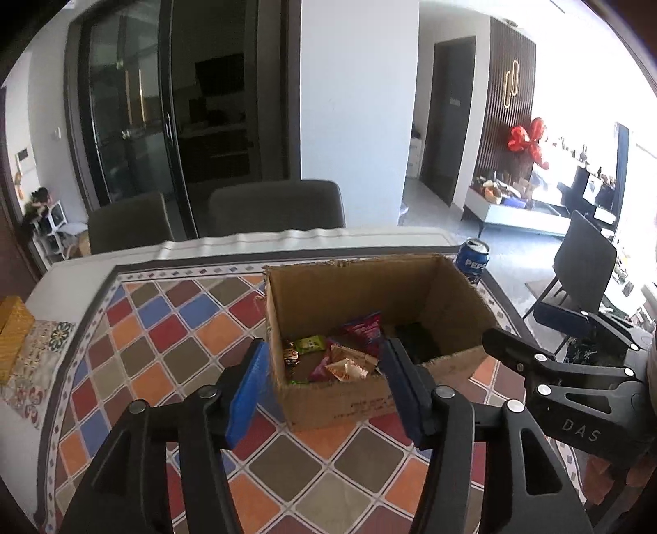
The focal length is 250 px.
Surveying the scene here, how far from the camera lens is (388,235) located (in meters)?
0.638

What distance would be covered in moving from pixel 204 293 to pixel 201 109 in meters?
3.287

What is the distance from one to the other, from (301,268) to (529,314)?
1816mm

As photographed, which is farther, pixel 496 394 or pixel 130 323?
pixel 130 323

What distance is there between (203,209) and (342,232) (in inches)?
88.13

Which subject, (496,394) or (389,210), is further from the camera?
(389,210)

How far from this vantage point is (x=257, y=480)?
0.223 metres

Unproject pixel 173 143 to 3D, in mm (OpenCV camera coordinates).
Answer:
(-870, -776, 1103)

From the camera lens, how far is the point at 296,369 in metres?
0.333

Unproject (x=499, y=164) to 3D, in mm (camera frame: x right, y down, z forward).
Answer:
(1797, -1183, 1944)

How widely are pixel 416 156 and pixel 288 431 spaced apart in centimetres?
365.0

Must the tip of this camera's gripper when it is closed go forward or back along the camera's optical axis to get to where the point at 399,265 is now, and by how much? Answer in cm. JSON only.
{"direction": "forward", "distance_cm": 17.6}

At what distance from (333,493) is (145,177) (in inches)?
70.25

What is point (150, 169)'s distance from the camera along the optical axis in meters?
1.198

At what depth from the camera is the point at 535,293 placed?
1515 millimetres

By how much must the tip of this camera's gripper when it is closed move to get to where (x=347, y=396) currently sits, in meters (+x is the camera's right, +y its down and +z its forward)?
(0.019, 0.067, 0.072)

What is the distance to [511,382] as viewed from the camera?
311mm

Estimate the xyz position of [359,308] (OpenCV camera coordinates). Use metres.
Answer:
(0.047, 0.041, 0.347)

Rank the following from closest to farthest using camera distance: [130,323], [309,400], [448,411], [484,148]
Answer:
[448,411] < [309,400] < [130,323] < [484,148]

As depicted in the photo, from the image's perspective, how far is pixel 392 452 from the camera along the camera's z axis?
254 millimetres

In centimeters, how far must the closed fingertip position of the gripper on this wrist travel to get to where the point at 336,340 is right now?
24.8

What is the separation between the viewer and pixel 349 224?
1507mm

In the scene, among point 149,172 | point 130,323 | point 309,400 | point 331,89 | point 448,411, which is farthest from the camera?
point 149,172

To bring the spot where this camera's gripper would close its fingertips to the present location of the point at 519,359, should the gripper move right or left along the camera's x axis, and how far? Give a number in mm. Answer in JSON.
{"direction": "right", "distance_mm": 103}

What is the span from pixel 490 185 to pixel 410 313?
7.233ft

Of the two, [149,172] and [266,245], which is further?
[149,172]

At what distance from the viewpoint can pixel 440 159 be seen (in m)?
2.807
